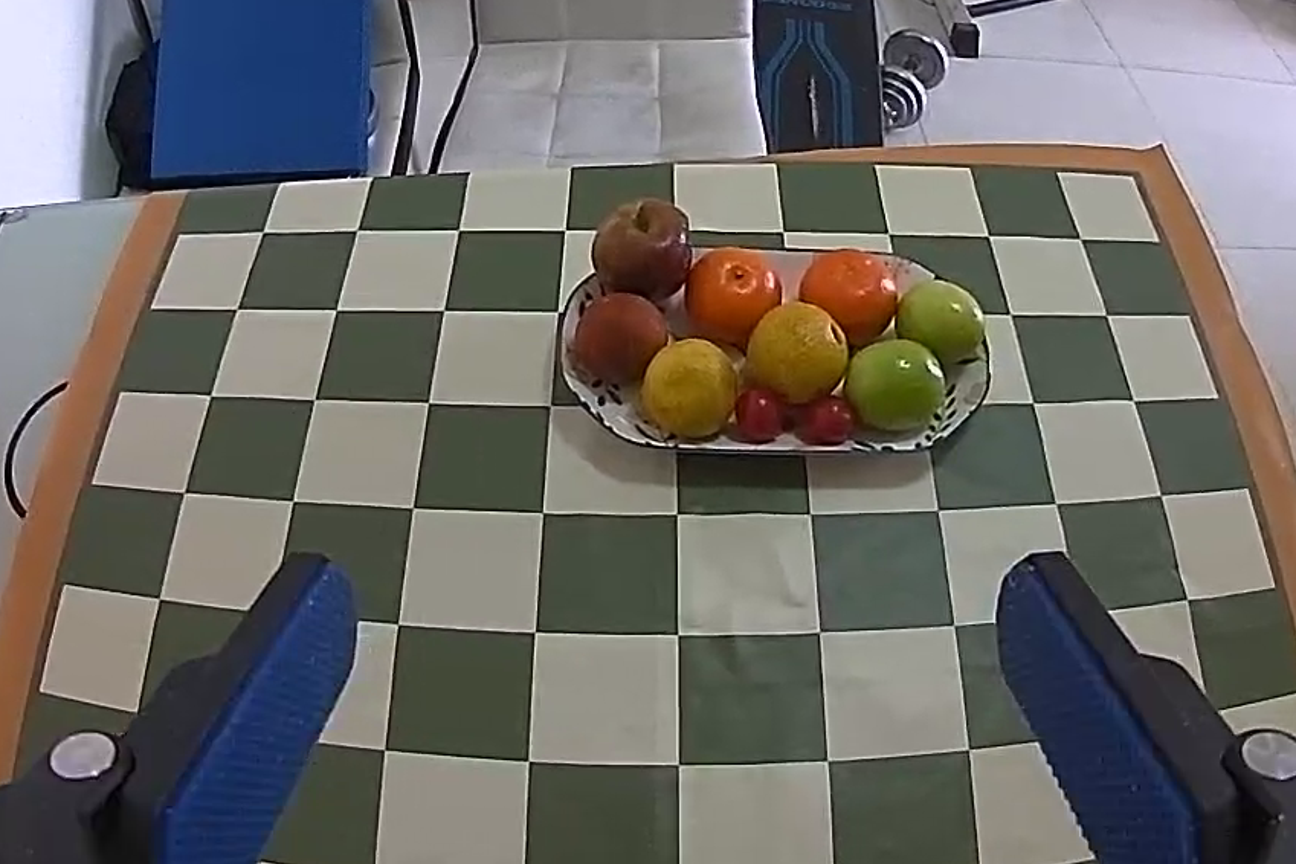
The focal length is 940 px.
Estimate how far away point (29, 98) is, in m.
0.946
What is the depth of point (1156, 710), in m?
0.081
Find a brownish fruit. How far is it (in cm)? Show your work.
Position in the image: (643, 241)
Edges: (594, 237), (690, 255)
Span in the image = sqrt((690 - 594)**2 + (255 - 237)**2) = 98 px
Physical span ~ 6.2 cm
Distance = focal length * physical span / span in the image = 940 * 6.2 / 98 = 59.5 cm
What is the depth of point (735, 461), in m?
0.577
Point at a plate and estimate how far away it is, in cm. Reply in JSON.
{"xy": [965, 386], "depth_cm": 58.6}
